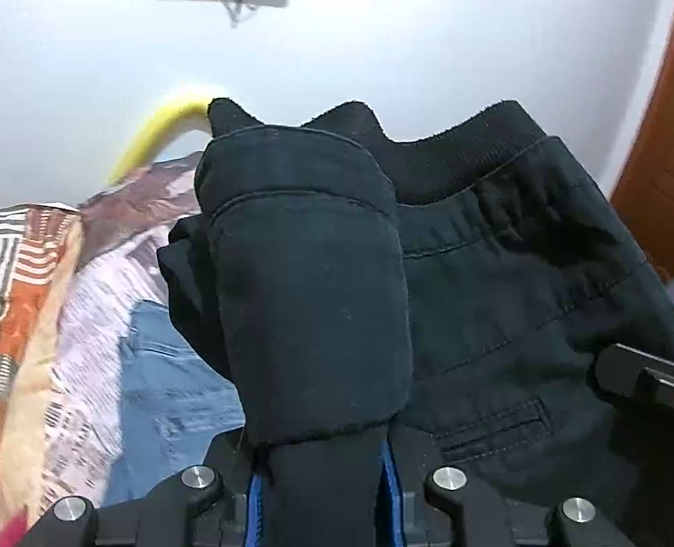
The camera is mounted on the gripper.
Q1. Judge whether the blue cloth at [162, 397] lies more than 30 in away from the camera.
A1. Nope.

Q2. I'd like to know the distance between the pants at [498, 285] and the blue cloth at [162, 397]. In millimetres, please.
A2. 371 mm.

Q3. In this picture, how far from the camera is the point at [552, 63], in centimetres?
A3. 156.7 cm.

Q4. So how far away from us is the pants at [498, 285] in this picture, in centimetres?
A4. 15.8 cm.

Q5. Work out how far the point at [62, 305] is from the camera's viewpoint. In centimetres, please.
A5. 50.3 cm.

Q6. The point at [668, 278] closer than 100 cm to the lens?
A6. Nope.

